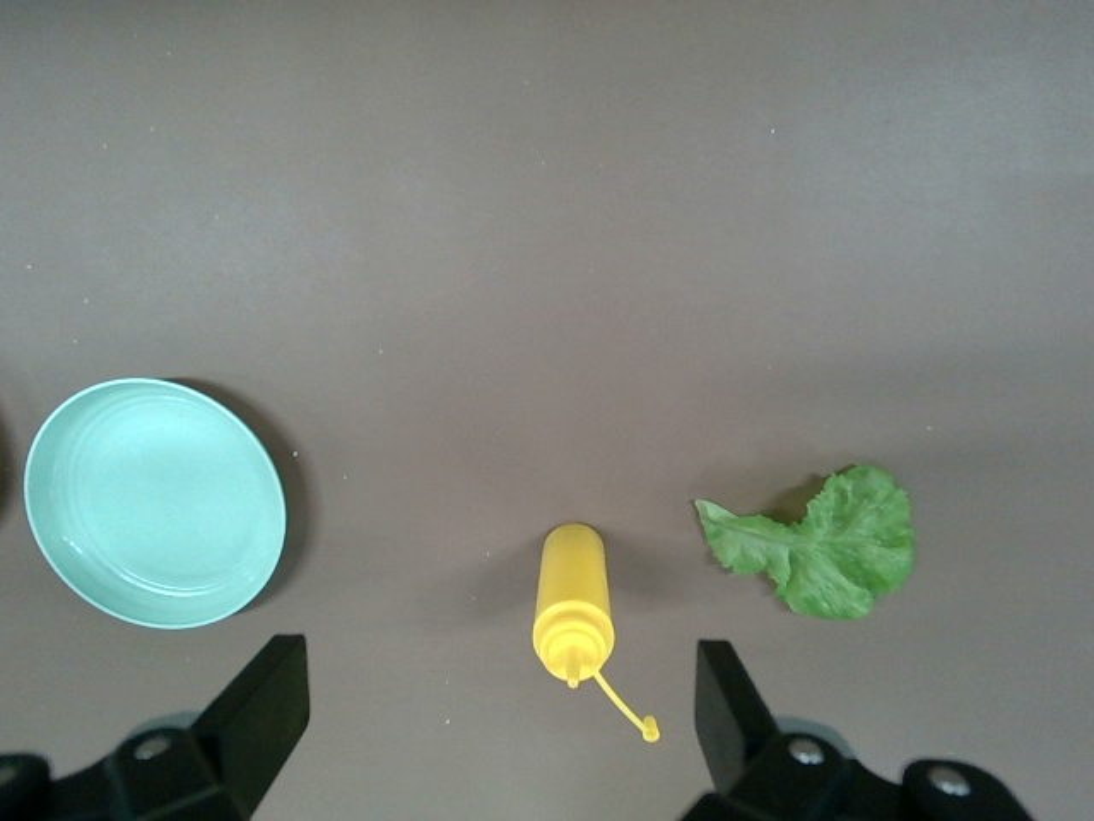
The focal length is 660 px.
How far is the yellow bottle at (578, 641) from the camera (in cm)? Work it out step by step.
True size ≈ 4.6 cm
Edges: (535, 654), (614, 631)
Apparent size = √((614 - 535)² + (654 - 631)²) = 82 px
Distance from the camera = focal length · true size / apparent size = 660 · 4.6 / 82 = 37.0 cm
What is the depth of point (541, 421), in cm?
49.7
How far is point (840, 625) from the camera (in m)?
0.524
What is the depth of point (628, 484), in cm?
50.5
